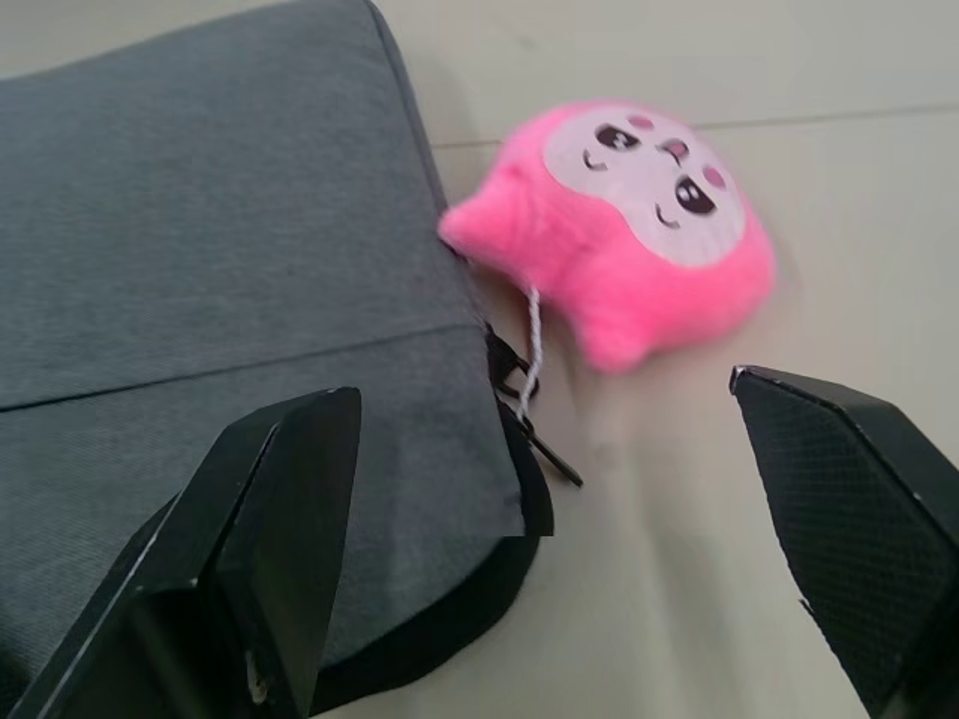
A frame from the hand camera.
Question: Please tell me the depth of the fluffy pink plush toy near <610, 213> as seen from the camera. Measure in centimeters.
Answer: 17.0 centimeters.

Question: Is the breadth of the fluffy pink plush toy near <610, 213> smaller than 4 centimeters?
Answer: No.

